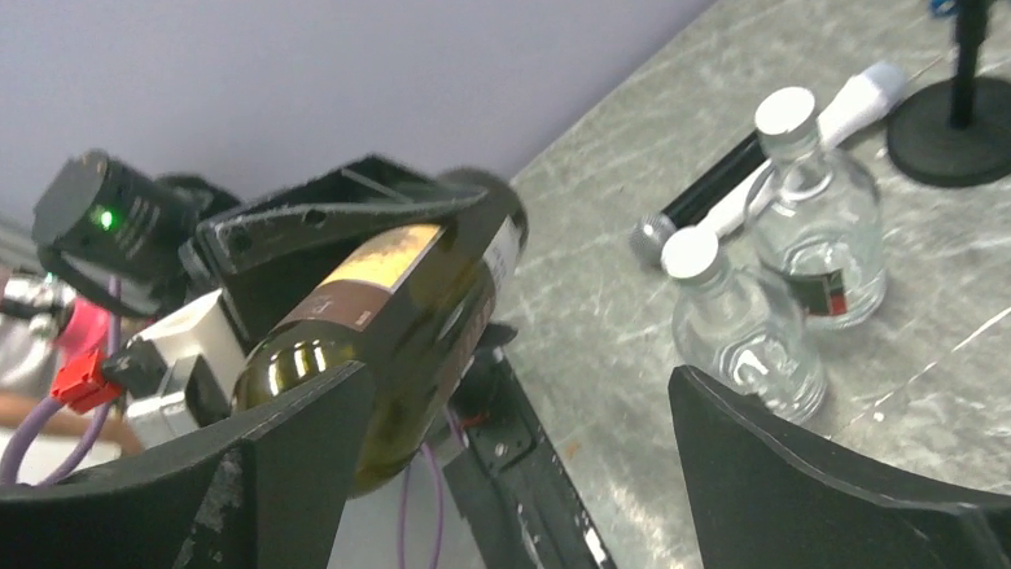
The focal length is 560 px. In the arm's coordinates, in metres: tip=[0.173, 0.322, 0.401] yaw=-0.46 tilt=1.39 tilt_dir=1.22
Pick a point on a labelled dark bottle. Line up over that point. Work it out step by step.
Labelled dark bottle: at (397, 310)
Going straight down, the gripper lands at: (780, 525)
Gap right in the picture ≈ -0.073 m
Gap up in the picture ≈ 0.048 m
Picture right, in the arm's axes = (cos(yaw), sin(yaw)) = (cos(-0.46), sin(-0.46)) = (0.896, -0.444)
Picture up, in the arm's axes = (-sin(yaw), cos(yaw)) = (0.444, 0.896)
Move = gap right * picture right + gap up * picture up = -0.073 * (0.896, -0.444) + 0.048 * (0.444, 0.896) = (-0.044, 0.075) m
New position = tip + move = (0.173, 0.322) + (-0.044, 0.075) = (0.129, 0.397) m
Distance to move = sqrt((-0.044)^2 + 0.075^2) = 0.087 m
Lined up before moving (within 0.02 m)? 0.087 >= 0.02, so no
